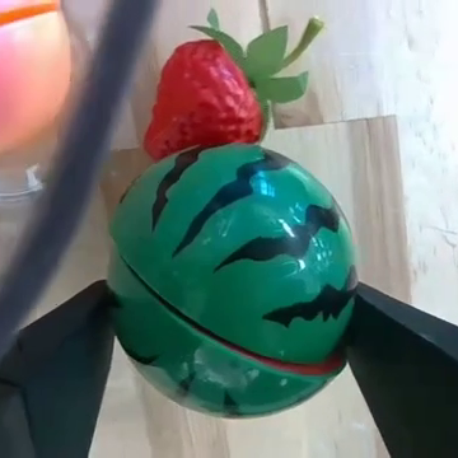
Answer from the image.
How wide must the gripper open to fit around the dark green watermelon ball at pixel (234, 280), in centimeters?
5.4 centimeters
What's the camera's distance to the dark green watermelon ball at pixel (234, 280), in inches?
3.0 inches
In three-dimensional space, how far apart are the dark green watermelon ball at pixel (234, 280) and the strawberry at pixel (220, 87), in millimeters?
51 millimeters
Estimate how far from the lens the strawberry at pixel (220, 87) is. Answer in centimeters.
10.2 centimeters
